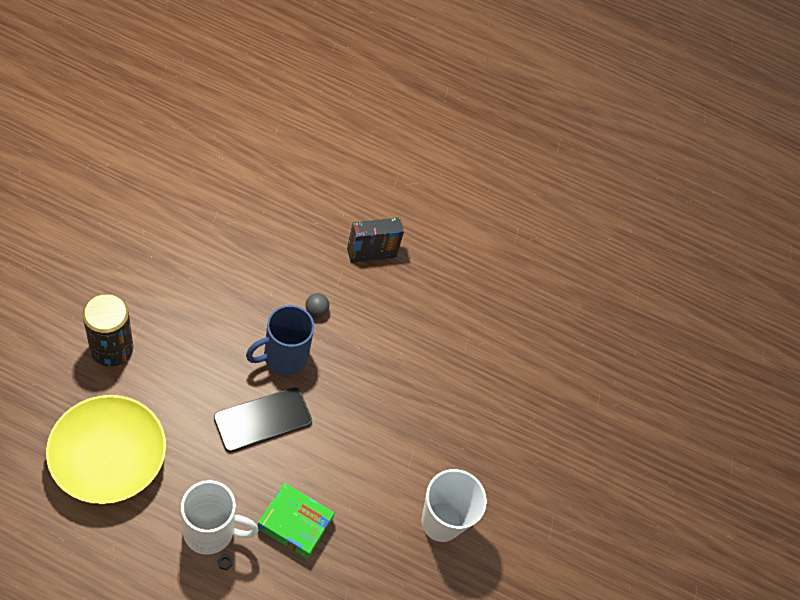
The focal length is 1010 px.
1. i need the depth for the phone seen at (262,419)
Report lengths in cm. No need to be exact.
158 centimeters
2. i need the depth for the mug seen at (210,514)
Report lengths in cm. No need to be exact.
149 centimeters
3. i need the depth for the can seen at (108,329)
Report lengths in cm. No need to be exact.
149 centimeters
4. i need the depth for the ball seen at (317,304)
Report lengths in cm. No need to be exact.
166 centimeters
